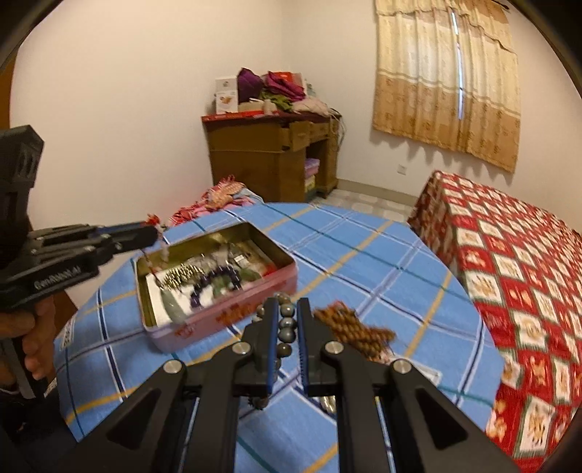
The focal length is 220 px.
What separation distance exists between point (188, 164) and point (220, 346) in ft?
4.492

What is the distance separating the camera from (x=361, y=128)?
1859mm

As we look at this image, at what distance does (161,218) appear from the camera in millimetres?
1232

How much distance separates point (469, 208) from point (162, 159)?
1.509m

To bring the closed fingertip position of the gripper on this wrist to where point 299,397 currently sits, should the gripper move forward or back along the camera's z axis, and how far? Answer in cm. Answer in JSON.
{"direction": "forward", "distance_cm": 4.9}

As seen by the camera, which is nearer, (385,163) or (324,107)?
(324,107)

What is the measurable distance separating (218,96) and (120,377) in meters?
1.481

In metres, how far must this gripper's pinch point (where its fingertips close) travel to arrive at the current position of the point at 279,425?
0.124

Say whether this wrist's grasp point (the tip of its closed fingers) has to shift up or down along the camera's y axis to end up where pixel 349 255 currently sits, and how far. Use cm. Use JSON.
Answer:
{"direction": "up", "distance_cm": 2.5}

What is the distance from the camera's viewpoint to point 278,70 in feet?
5.494

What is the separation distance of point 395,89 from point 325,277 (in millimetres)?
2056

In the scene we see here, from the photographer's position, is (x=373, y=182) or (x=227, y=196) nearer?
(x=227, y=196)

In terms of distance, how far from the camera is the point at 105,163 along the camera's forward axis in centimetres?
78.9

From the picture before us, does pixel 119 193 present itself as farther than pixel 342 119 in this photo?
No

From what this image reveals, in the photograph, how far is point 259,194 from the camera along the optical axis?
140.2 centimetres

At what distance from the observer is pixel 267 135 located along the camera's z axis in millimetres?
1143

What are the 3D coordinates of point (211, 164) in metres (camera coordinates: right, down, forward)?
(-0.517, -0.597, 1.455)

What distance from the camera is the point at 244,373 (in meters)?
0.070

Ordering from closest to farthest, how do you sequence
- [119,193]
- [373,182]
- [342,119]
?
[119,193] < [342,119] < [373,182]

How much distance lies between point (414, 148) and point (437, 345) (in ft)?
6.930

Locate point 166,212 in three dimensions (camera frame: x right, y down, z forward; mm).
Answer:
(-740, -224, 1249)

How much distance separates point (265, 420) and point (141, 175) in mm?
1289

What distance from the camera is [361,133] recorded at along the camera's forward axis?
1.886 m

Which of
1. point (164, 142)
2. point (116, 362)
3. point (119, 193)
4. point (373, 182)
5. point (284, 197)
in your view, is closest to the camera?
point (116, 362)

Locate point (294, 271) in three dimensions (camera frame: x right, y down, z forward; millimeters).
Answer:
(13, 29, 275)

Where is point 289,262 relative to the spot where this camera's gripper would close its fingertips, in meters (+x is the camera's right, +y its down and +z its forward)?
(0.006, -0.018, 0.167)

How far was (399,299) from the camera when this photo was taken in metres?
0.266
